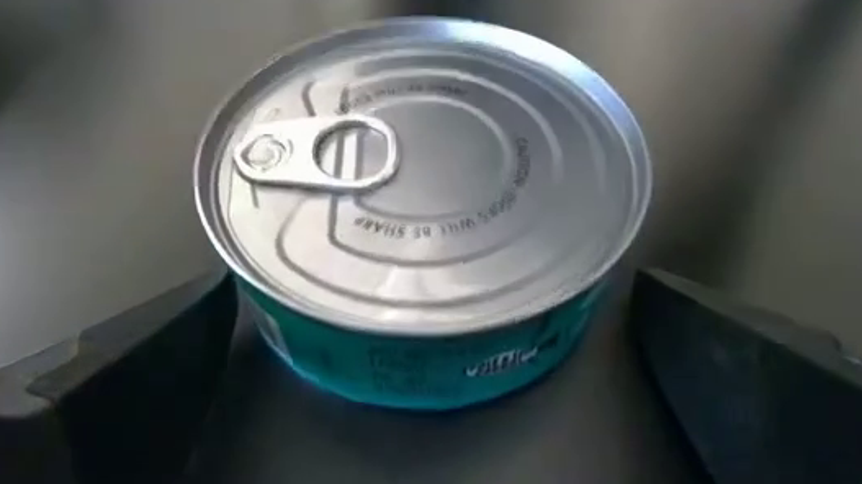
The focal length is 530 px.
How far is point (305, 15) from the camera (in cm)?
19.8
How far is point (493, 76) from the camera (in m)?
0.100
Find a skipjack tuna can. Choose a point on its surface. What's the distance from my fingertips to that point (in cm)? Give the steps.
Where the fingertips would meet: at (438, 290), depth ≈ 11.0 cm
Skipjack tuna can: at (422, 159), depth ≈ 8.8 cm
Forward = object depth - fingertip depth = 8.8 - 11.0 = -2.2 cm
Right of the fingertips ≈ -0.4 cm
Down from the fingertips ≈ -2.5 cm
Straight-line distance = sqrt(forward^2 + right^2 + down^2) = sqrt((-2.2)^2 + (-0.4)^2 + (-2.5)^2) = 3.4 cm
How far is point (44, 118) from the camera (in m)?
0.163
